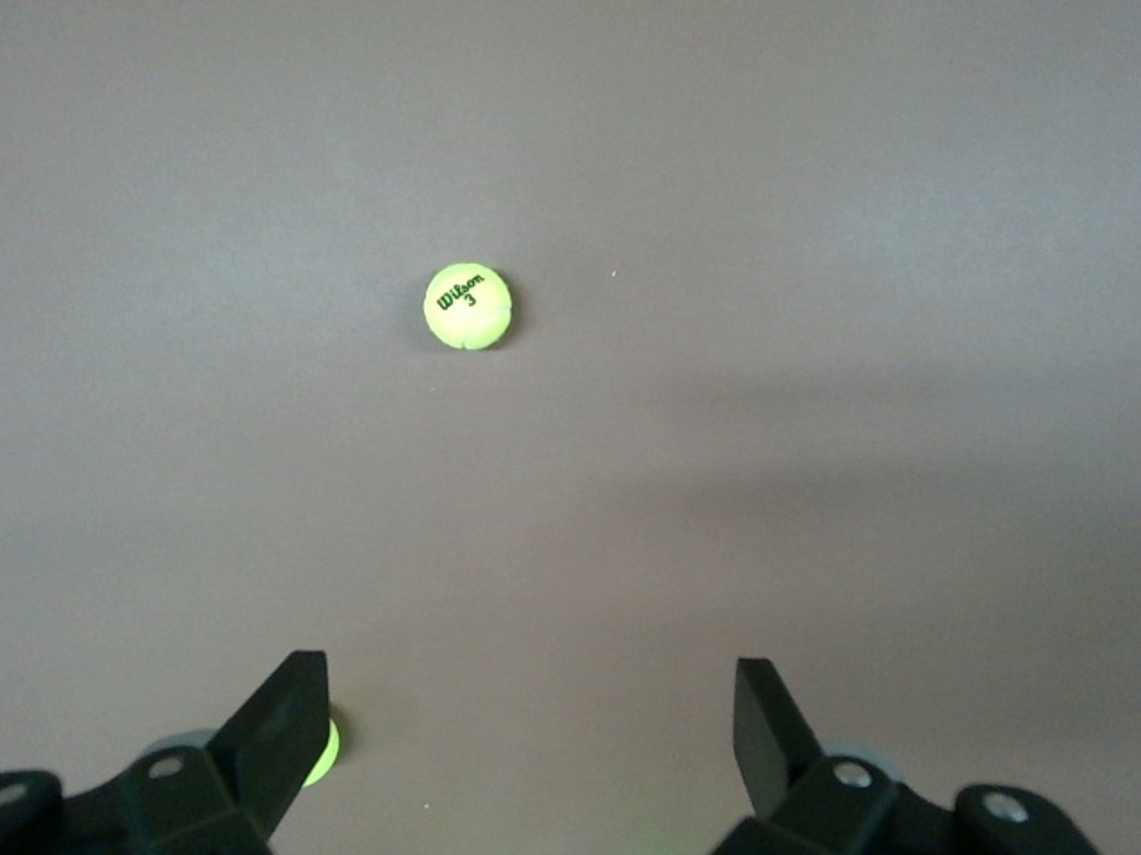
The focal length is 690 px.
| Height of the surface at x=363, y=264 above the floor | 0 millimetres. |
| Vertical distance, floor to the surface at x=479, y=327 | 57 millimetres. |
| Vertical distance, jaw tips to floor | 446 millimetres. |
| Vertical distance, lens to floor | 598 millimetres. |
